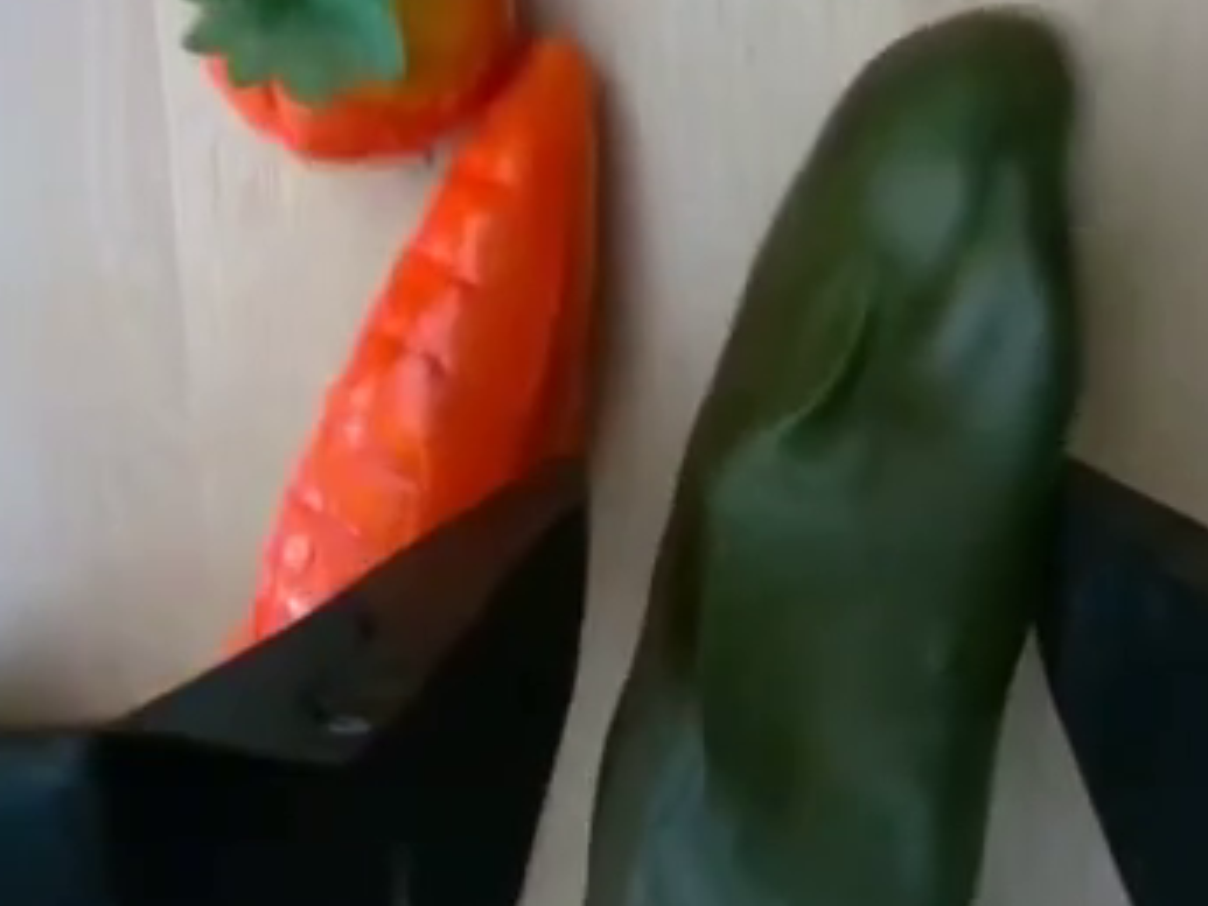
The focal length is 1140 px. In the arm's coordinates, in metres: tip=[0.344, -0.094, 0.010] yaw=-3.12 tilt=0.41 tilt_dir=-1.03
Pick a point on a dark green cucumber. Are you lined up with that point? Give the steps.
Dark green cucumber: pixel (863, 508)
Going straight down, the gripper lands at: (818, 507)
Error right in the picture ≈ 0.006 m
Error up in the picture ≈ 0.003 m
Picture right, in the arm's axes = (cos(yaw), sin(yaw)) = (cos(-3.12), sin(-3.12)) = (-1.000, -0.022)
Picture up, in the arm's axes = (-sin(yaw), cos(yaw)) = (0.022, -1.000)
Move = error right * picture right + error up * picture up = 0.006 * (-1.000, -0.022) + 0.003 * (0.022, -1.000) = (-0.006, -0.003) m
New position = tip + move = (0.344, -0.094) + (-0.006, -0.003) = (0.338, -0.097) m
Distance to move = sqrt((-0.006)^2 + (-0.003)^2) = 0.007 m
Lined up (within 0.02 m)? 0.007 < 0.02, so yes
